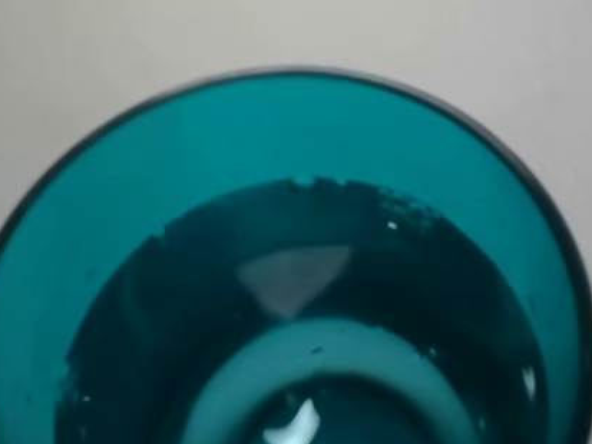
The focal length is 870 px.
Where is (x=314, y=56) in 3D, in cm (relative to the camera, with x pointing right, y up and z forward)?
(0.5, 4.3, 22.5)

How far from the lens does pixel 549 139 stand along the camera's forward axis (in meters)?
0.205

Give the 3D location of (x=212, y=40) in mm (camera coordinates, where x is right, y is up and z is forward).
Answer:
(-22, 49, 233)

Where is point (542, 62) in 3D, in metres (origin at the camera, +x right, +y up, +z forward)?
(0.061, 0.039, 0.215)

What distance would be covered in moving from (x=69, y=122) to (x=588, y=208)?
130 millimetres

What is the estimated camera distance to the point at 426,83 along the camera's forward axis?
21.7 centimetres

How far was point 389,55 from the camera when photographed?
0.727 feet

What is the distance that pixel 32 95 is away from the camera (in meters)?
0.233

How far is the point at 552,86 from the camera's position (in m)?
0.212

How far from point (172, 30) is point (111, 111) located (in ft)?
0.094

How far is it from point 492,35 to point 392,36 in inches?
0.99

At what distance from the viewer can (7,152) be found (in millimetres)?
226

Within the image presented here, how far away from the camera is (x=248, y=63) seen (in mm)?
228

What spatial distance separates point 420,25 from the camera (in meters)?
0.225

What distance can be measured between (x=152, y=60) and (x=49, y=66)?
2.9 centimetres

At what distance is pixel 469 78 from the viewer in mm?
216
